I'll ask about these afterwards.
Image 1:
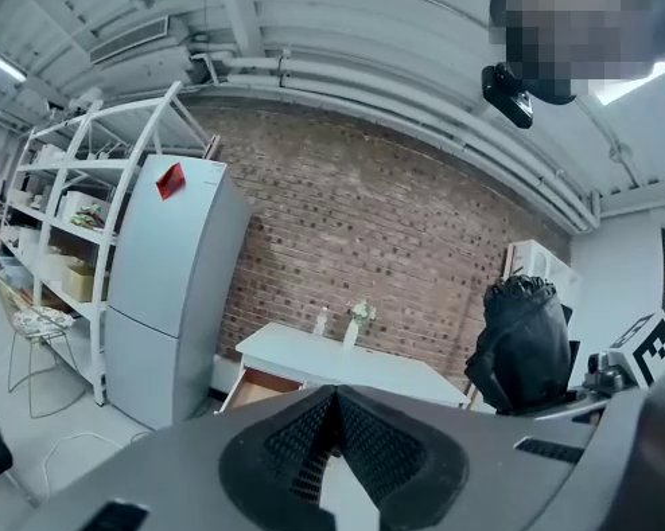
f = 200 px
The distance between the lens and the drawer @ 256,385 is 0.9 meters.
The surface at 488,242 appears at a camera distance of 1.5 meters.
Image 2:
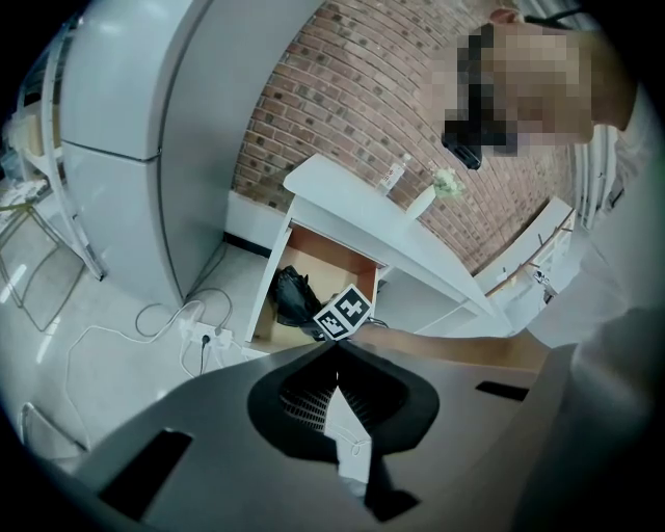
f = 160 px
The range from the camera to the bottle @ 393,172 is 0.6 meters.
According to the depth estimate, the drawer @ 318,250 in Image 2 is 0.4 meters from the camera.
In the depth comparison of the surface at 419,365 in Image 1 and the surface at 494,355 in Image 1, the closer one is the surface at 494,355 in Image 1.
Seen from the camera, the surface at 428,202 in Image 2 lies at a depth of 0.7 meters.
